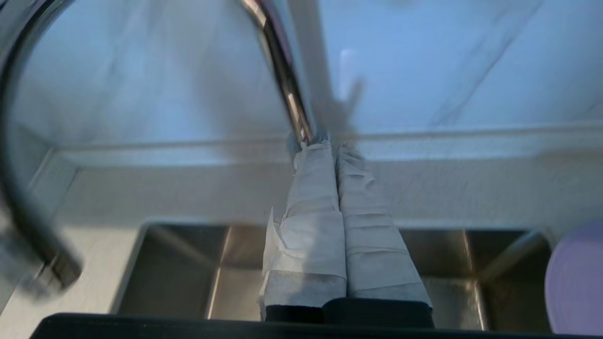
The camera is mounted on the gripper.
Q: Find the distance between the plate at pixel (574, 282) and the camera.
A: 28.6 centimeters
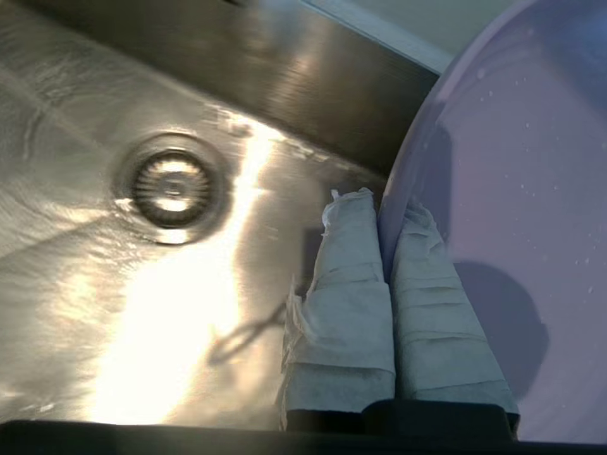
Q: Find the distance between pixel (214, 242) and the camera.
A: 41.6 centimeters
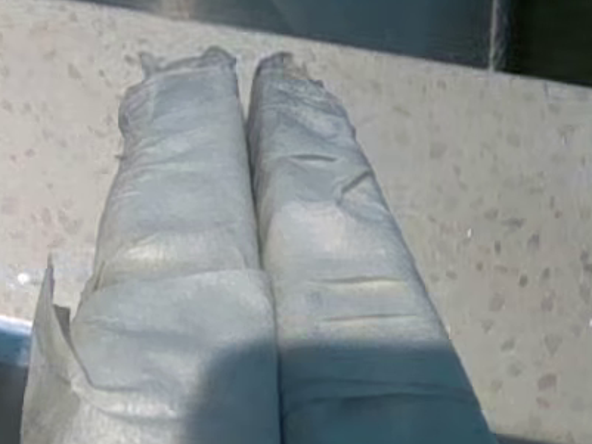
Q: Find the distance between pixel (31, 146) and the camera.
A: 23.3 centimeters
